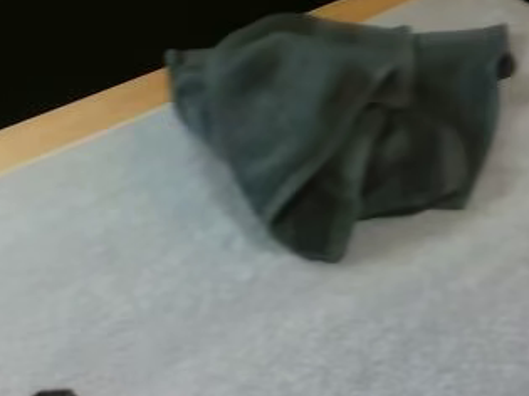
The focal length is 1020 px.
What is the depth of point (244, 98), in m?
0.654
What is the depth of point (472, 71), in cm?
76.0
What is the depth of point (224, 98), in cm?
67.2
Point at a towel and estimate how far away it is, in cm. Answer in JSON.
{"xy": [336, 125], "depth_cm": 62.8}
